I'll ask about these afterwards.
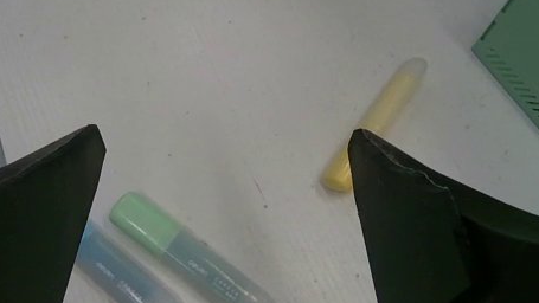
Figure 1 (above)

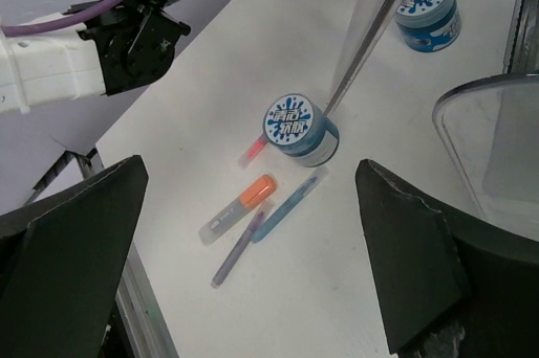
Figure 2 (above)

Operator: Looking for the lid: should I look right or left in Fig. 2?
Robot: right
